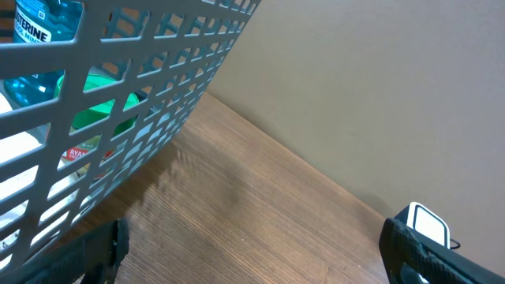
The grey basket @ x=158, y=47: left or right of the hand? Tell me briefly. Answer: The grey basket @ x=158, y=47? left.
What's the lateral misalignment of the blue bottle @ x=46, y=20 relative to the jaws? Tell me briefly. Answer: 19.8 cm to the left, more or less.
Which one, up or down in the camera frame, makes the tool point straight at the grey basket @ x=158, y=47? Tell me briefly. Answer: The gripper should go up.
